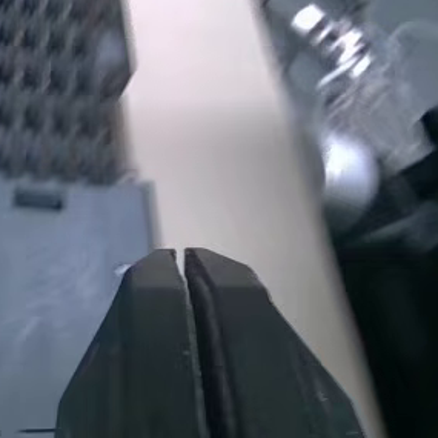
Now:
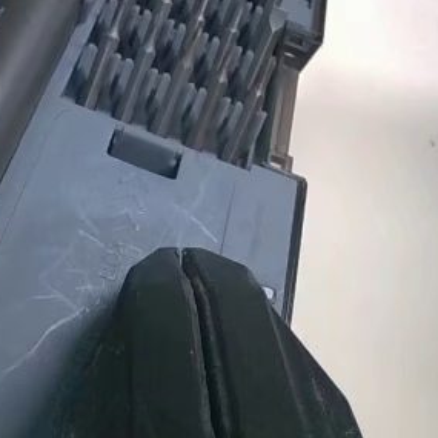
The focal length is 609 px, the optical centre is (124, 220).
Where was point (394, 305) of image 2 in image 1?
hidden
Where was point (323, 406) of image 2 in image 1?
on the gripper
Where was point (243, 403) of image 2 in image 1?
on the gripper
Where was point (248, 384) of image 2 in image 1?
on the gripper
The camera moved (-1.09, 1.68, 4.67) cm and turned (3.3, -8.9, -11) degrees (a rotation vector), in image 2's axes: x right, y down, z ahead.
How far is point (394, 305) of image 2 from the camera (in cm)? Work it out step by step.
Same point in image 1: hidden, so can't triangulate
Depth ≈ 13.8 cm
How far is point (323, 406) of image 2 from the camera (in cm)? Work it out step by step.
Same point in image 1: it moves with the camera, so can't triangulate
Depth ≈ 6.3 cm
